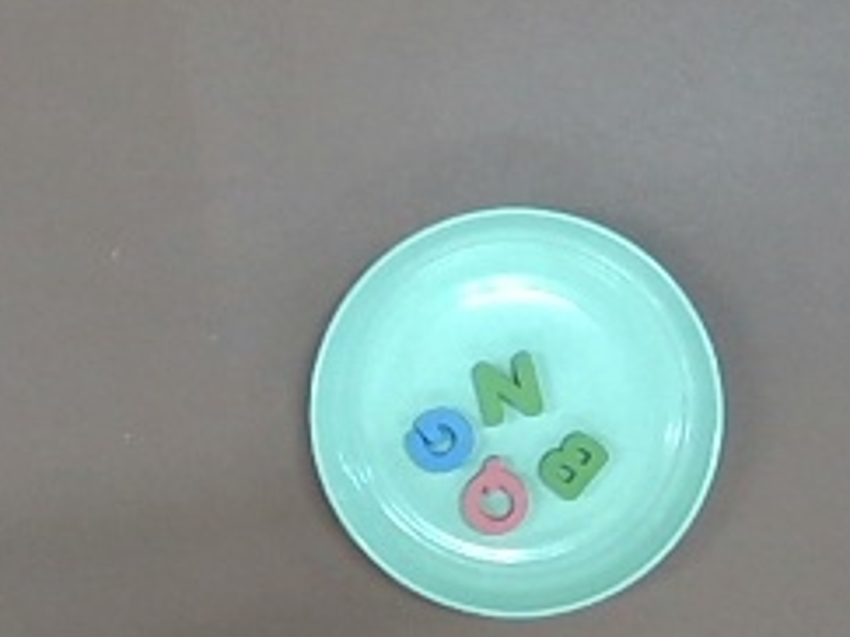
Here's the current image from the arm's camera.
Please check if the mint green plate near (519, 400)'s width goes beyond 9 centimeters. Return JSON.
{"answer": true}
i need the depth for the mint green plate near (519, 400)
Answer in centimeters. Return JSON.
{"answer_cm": 67.5}
